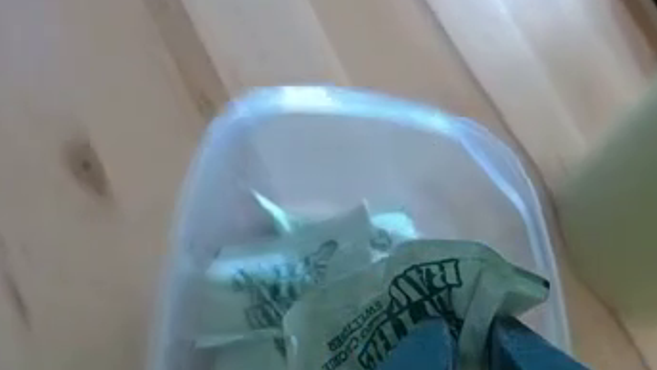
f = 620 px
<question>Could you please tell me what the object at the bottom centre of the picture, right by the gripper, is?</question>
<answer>A sweetener packet</answer>
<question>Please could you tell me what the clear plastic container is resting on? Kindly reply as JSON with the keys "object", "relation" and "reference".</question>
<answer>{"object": "clear plastic container", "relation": "on", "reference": "wooden surface"}</answer>
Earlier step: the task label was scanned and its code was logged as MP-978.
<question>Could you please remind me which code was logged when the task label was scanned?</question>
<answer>The code logged from the task label was MP-978.</answer>
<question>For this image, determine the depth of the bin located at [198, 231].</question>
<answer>6.5 in.</answer>
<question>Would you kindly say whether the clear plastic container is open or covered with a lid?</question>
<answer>Open, with no lid on</answer>
